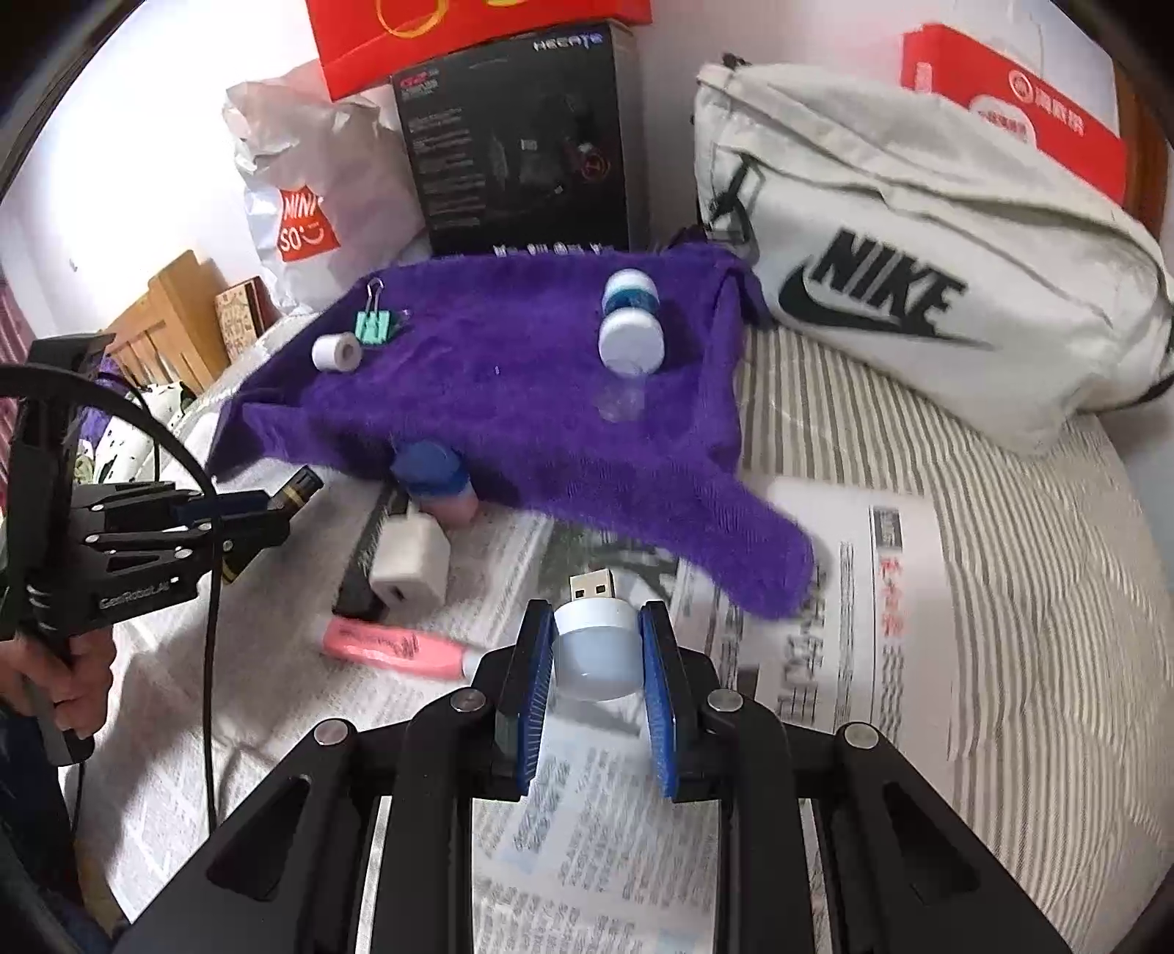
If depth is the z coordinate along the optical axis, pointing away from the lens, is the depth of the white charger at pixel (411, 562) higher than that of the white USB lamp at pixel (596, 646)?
yes
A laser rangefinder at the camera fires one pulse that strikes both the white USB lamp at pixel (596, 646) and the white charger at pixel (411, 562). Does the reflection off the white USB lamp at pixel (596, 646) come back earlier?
yes
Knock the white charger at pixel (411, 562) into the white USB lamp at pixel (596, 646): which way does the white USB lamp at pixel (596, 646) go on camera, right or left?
right
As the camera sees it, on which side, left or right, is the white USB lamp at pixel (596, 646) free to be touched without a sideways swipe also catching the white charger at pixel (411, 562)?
right
